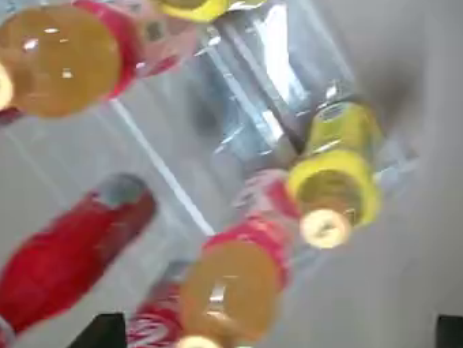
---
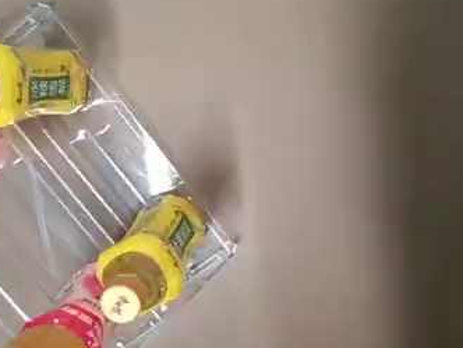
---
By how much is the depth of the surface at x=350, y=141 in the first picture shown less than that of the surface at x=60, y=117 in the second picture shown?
16.4 centimeters
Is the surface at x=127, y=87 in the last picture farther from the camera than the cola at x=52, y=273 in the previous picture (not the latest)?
yes
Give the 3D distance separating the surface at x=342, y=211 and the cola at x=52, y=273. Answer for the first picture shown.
18.0 centimeters
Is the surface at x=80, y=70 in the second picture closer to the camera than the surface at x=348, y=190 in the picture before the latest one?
no
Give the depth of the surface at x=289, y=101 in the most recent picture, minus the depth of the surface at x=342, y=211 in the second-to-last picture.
21.6 centimeters
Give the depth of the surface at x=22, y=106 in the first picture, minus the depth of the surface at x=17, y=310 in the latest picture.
-30.7 centimeters
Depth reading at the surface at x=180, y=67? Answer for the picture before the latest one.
55.4 centimeters
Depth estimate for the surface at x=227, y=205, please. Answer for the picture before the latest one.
60.0 centimeters
